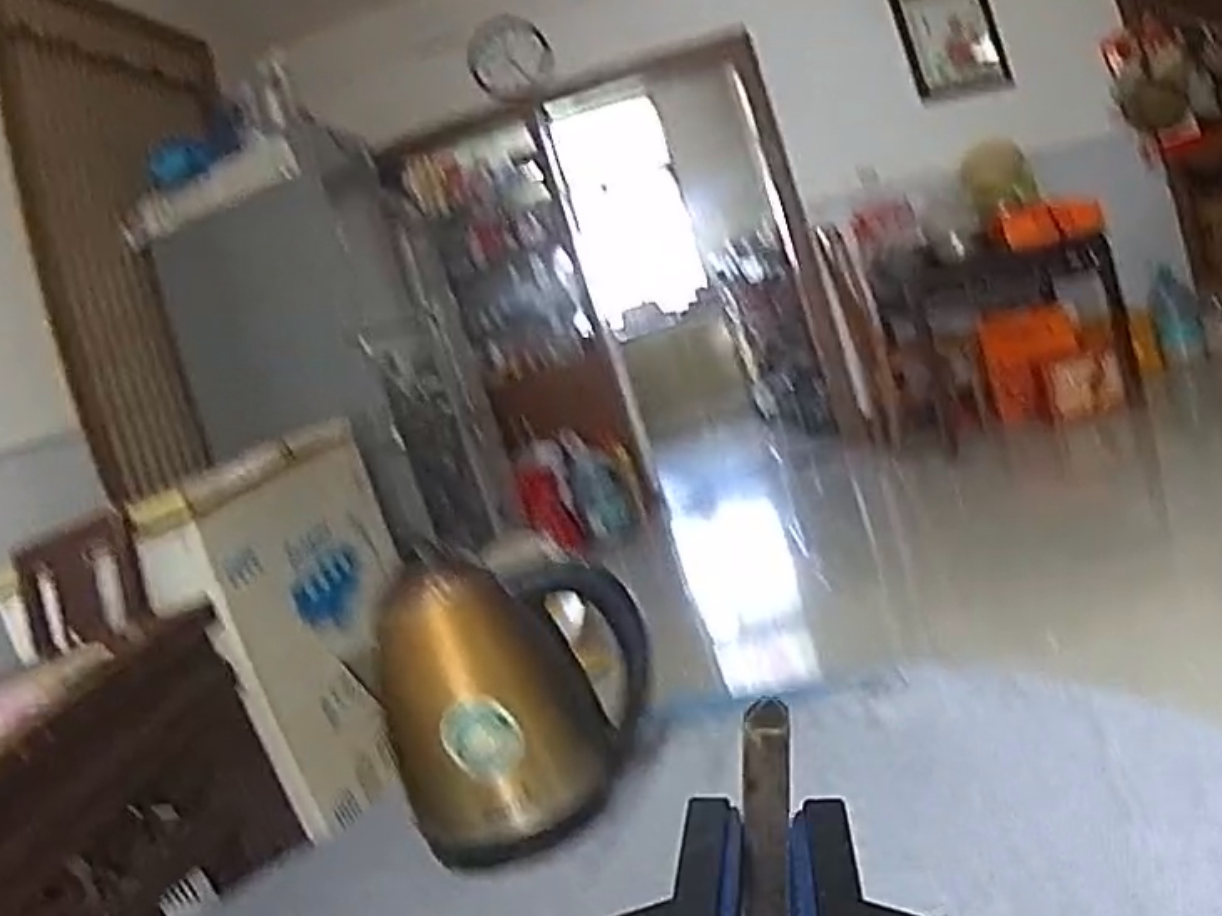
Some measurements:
Q: Which border of the frame, right or left, lies furthest from the grey cloth at pixel (1137, 883)?
A) right B) left
A: B)
Q: Would cropping away the left half of the photo leave the part of the carved wooden sideboard at pixel (4, 906) in it?
A) no B) yes
A: A)
